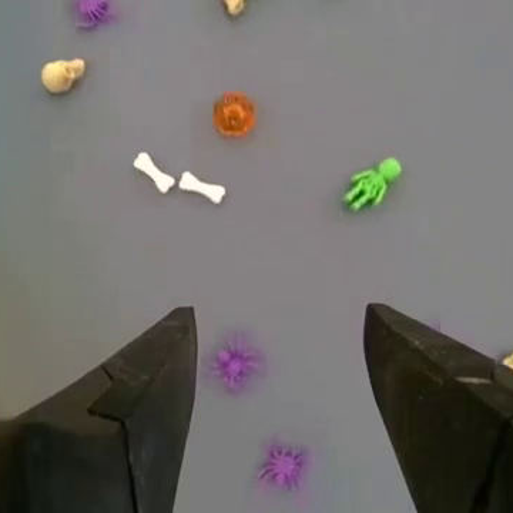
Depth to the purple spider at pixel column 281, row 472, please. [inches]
9.4
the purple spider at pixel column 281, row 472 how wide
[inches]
0.8
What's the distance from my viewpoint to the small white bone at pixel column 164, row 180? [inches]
10.0
